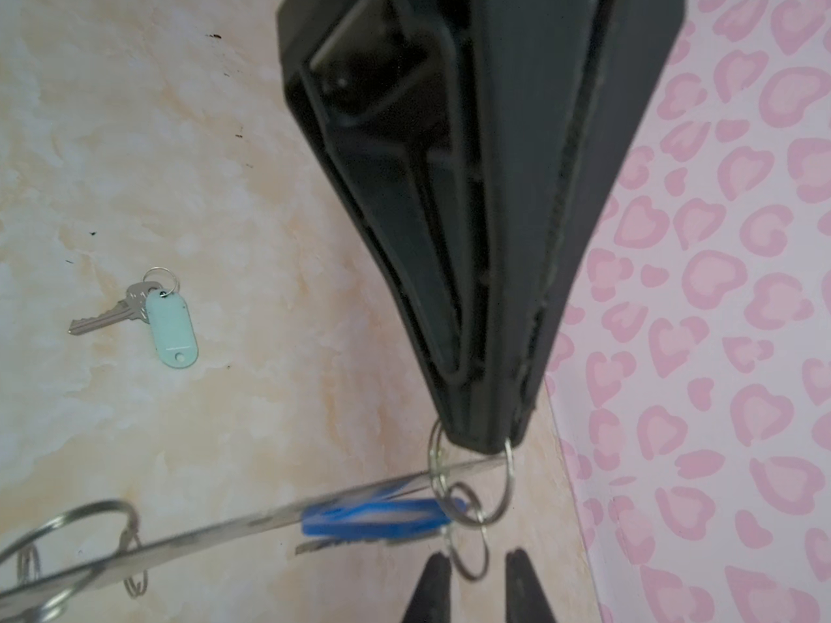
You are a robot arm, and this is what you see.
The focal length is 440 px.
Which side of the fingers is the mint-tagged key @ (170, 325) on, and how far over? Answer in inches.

Maybe 7.7in left.

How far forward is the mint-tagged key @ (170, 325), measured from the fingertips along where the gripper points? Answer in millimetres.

182mm in the pointing direction.

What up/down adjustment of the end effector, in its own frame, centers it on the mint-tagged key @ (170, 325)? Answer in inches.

Go 1.4in down.

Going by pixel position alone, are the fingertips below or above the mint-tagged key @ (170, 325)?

The fingertips appear below the mint-tagged key @ (170, 325) in the photo.

